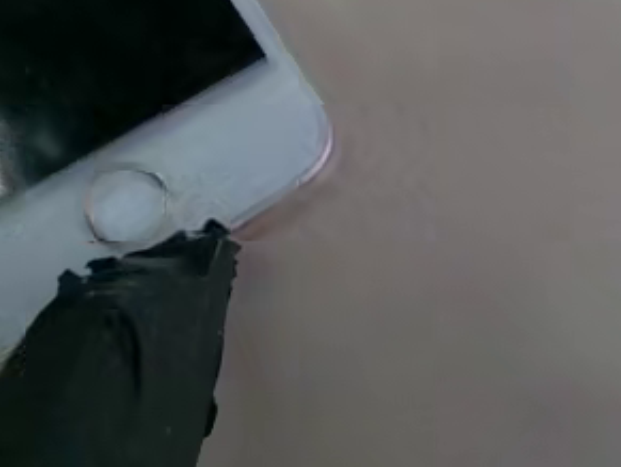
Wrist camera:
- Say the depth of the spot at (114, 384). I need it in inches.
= 2.8
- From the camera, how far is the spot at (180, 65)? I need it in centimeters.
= 11.0
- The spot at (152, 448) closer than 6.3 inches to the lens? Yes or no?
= Yes.
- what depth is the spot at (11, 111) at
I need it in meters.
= 0.106
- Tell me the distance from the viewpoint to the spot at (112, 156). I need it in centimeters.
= 10.6
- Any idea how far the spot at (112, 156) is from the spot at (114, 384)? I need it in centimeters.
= 4.2
